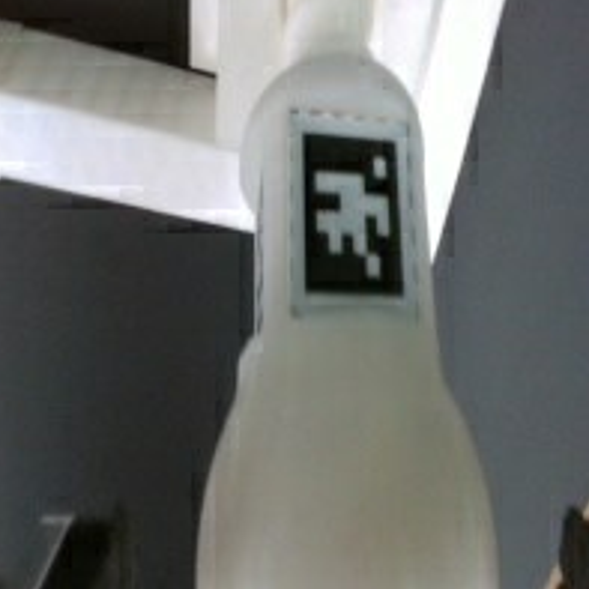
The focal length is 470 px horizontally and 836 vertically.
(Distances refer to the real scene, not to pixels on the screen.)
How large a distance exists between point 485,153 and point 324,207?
148 millimetres

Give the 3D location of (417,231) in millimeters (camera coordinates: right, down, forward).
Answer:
(25, -7, 95)

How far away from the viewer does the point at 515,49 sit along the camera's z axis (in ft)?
0.639

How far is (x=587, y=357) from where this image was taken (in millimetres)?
262

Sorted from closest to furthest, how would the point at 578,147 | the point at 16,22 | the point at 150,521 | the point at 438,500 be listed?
the point at 438,500
the point at 16,22
the point at 578,147
the point at 150,521

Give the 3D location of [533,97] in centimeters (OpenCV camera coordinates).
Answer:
(10.4, -4.8, 20.3)

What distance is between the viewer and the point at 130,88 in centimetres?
18.1

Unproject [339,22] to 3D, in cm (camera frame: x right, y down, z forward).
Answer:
(1.1, -3.7, 11.3)

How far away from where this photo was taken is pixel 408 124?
10.0 cm

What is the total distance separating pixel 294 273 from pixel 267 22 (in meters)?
0.052

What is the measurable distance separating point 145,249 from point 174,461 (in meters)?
0.090

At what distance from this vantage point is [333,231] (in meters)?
0.092

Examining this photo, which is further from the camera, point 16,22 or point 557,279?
point 557,279

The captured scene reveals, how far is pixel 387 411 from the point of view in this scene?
8.0 centimetres

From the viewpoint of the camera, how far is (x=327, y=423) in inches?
3.11

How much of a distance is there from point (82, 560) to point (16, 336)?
0.205m

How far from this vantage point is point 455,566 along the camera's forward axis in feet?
0.244

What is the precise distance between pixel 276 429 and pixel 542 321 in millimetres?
219

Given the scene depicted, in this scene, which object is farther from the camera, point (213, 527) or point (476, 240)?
point (476, 240)

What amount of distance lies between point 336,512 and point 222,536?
2.1 centimetres

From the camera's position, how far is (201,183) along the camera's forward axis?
0.180 m

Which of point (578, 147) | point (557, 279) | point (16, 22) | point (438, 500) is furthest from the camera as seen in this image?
point (557, 279)

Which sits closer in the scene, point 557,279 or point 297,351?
point 297,351
